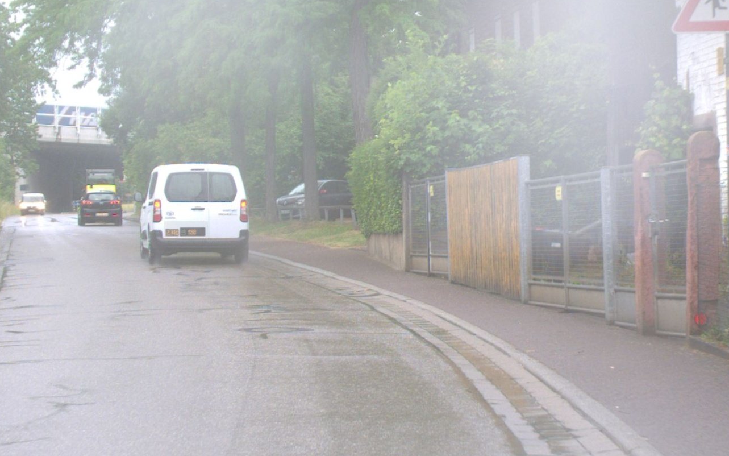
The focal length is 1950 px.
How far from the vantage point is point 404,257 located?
32.2m

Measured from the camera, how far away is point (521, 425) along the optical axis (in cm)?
1165

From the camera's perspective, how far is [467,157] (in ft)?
99.6

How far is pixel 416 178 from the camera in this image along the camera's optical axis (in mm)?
30409

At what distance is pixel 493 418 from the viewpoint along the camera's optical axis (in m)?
12.1

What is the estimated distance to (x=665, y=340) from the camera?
1677 cm

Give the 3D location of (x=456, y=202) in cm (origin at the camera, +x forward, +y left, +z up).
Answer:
(2777, -131, 36)

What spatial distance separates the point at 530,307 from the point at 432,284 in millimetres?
4562

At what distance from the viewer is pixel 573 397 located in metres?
13.1

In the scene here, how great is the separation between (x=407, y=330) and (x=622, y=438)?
26.9ft

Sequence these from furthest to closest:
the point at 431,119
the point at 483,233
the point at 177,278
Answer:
the point at 431,119, the point at 177,278, the point at 483,233

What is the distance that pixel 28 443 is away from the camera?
11287 mm

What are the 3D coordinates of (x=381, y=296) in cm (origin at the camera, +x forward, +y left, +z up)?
(2475, -22, -86)

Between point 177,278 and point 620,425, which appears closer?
point 620,425

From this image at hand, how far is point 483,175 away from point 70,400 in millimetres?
12660

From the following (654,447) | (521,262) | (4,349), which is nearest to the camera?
(654,447)

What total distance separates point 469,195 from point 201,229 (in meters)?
8.89

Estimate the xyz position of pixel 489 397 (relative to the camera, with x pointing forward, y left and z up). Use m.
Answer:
(13.04, -0.84, -1.12)

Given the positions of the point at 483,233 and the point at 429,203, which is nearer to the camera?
the point at 483,233

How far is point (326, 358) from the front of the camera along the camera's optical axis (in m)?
15.7

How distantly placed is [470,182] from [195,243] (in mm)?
9121

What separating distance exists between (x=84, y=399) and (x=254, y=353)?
10.9 ft
